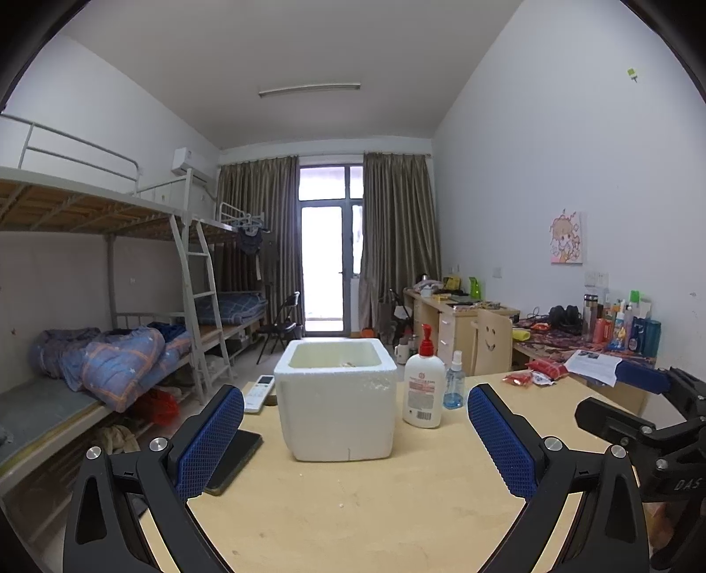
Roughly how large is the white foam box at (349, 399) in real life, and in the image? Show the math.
Actual span ≈ 16.8 cm
Edge pixels: (277, 399), (396, 399)
Apparent span = 396 − 277 = 119 px
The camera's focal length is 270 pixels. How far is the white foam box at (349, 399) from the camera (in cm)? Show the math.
Depth = focal length × actual span / apparent span = 270 × 16.8 / 119 = 38.1 cm
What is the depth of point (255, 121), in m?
2.854
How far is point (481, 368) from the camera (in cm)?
126.9
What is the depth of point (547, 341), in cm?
95.8
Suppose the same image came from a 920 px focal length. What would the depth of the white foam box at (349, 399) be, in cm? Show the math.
Depth = focal length × actual span / apparent span = 920 × 16.8 / 119 = 129.9 cm
